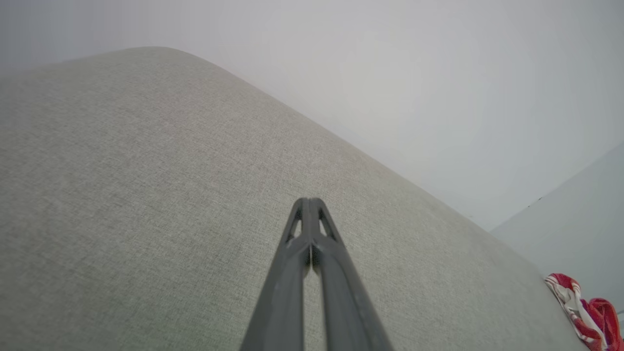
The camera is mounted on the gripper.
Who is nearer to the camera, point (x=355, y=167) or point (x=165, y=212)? point (x=165, y=212)
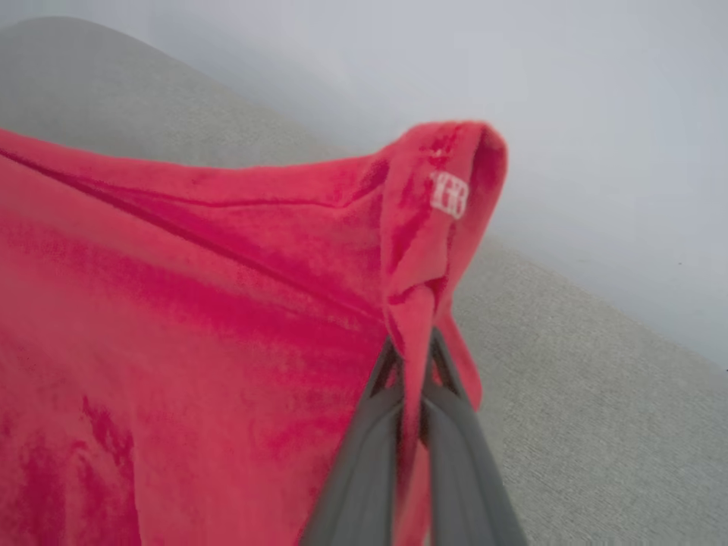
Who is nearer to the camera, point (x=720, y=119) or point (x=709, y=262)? point (x=720, y=119)
